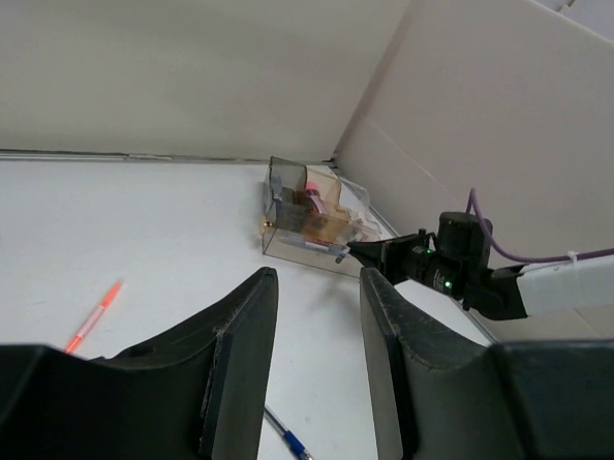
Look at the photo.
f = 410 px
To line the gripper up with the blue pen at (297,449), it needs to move 3.7 centimetres left.
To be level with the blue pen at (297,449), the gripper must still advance 1.5 centimetres.
